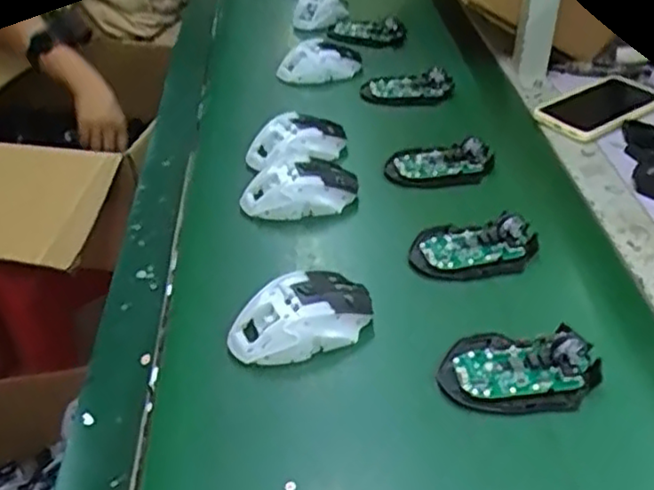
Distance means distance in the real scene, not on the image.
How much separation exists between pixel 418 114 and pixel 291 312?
0.41 m

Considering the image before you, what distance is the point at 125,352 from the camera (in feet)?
1.79

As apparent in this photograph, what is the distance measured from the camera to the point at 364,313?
1.800ft

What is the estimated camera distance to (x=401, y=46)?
3.243 feet

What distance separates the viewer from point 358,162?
2.447ft

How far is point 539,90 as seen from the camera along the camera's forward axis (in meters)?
0.89

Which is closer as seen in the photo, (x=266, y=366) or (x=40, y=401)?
(x=266, y=366)

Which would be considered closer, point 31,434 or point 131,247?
point 131,247

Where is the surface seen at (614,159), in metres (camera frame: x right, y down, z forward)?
(0.313, -0.093, 0.752)

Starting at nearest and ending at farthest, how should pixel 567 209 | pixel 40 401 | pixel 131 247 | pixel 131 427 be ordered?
pixel 131 427, pixel 131 247, pixel 567 209, pixel 40 401

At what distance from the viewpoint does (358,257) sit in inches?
25.04

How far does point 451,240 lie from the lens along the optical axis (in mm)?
628

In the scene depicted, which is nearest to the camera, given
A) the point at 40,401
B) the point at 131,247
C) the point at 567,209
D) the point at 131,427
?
the point at 131,427

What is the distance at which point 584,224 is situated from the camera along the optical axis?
26.60 inches

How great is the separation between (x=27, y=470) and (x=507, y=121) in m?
0.82

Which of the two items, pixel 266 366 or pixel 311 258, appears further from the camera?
pixel 311 258

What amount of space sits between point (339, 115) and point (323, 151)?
0.345 feet

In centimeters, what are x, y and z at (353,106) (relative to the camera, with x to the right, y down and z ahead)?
(3.3, -17.2, 86.2)

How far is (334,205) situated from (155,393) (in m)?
0.26

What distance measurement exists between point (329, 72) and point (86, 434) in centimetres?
58.6

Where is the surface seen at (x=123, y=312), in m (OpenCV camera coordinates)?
(-0.170, 0.057, 0.580)

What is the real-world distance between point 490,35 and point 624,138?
27.0 cm

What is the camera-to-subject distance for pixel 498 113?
84.4cm
